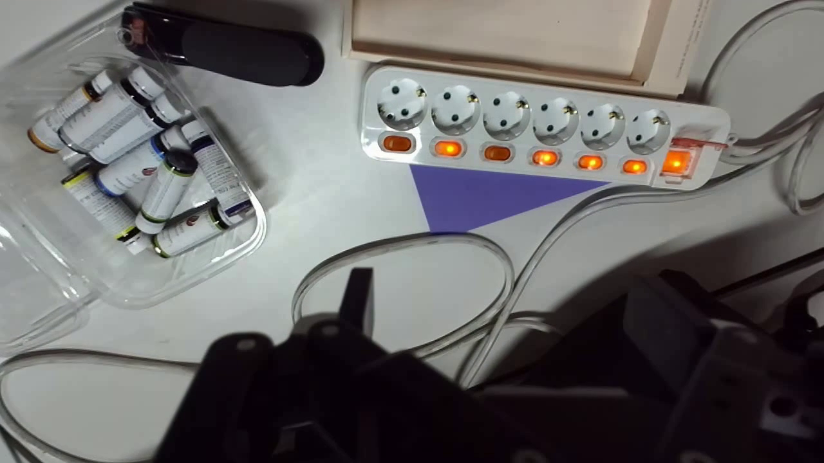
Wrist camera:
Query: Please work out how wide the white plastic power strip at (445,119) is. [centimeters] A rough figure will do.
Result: 7 cm
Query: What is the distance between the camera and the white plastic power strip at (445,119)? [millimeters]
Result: 388 mm
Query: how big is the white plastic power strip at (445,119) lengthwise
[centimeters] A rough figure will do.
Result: 31 cm
